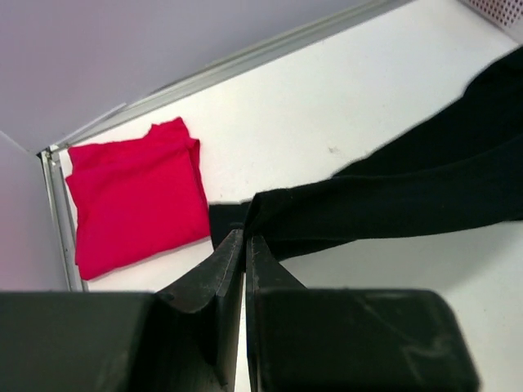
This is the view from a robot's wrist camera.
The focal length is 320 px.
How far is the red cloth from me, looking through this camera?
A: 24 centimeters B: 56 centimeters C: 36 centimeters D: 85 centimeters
B
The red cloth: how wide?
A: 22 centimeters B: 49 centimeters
A
